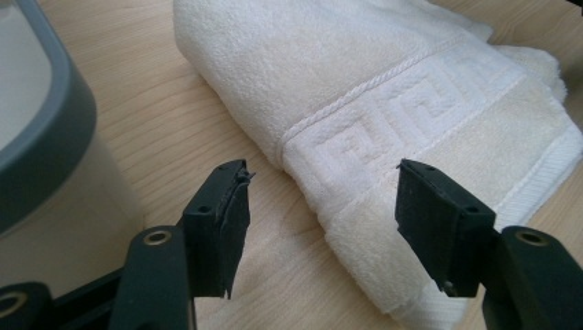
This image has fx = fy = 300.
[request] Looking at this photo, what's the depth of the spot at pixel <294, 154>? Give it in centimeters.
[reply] 13.6 cm
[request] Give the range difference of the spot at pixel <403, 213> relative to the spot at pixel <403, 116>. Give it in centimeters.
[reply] -5.3 cm
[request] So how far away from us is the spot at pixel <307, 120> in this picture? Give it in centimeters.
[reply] 13.8 cm
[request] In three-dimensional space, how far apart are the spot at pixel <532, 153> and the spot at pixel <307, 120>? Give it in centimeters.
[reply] 12.1 cm
